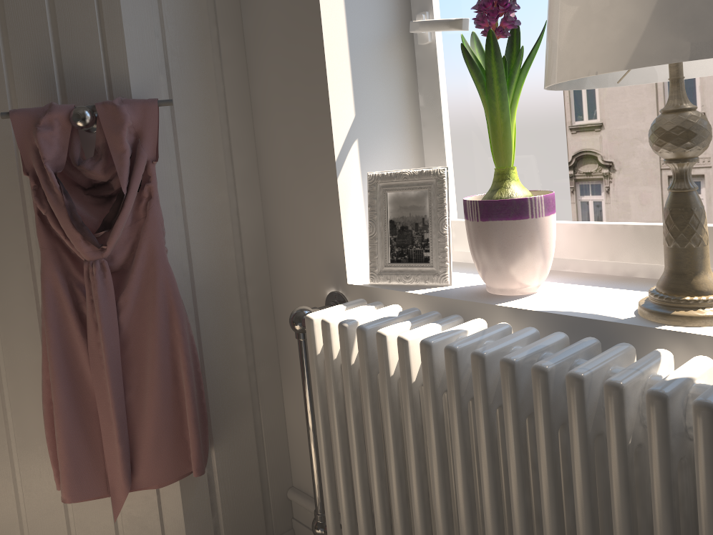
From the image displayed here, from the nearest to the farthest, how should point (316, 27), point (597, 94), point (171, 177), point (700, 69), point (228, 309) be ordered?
point (700, 69) < point (597, 94) < point (316, 27) < point (171, 177) < point (228, 309)

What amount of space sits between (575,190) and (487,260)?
0.24 m

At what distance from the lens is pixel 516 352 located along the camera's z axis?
85 cm

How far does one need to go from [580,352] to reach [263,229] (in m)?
0.87

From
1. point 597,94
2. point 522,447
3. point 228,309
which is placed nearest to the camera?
point 522,447

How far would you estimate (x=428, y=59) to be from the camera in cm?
134

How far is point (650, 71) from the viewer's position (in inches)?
38.7

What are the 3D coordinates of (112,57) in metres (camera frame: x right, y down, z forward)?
(-0.50, -0.43, 1.26)

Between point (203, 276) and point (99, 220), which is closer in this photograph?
point (99, 220)

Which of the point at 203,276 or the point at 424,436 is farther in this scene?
the point at 203,276

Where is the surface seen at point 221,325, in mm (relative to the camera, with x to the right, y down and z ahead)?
(-307, 130, 1455)

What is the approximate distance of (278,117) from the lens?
1384 mm

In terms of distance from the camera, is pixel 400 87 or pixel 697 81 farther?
pixel 400 87

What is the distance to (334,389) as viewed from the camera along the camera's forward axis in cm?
113

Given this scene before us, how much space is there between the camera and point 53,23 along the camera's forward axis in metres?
1.26

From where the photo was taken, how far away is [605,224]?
44.0 inches

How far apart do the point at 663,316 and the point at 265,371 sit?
0.95m

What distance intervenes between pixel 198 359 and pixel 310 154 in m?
0.50

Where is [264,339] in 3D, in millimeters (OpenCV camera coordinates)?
(-220, 169, 1535)

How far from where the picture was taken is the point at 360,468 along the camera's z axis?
1.12m

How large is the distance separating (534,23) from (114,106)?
2.75 ft

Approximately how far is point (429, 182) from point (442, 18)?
380 millimetres

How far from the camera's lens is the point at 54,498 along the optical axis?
1448 mm
